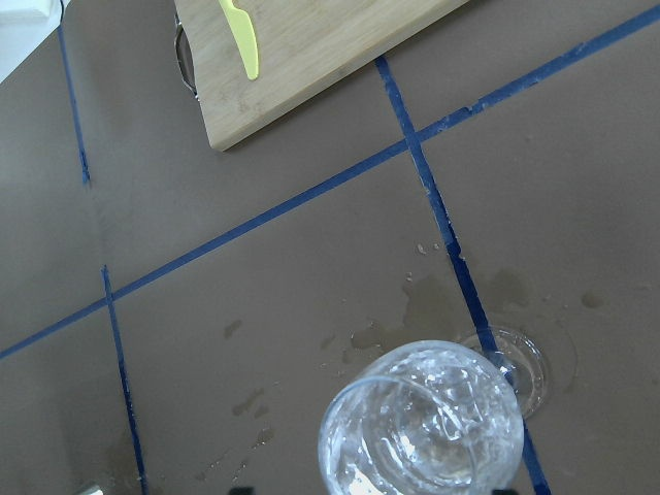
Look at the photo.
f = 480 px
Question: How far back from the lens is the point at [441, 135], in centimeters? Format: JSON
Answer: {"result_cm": 38.1}

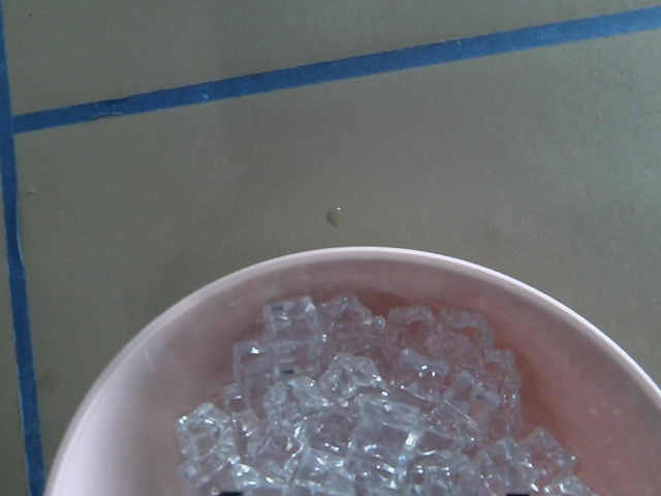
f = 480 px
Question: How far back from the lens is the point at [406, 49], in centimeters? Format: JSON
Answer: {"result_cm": 23.4}

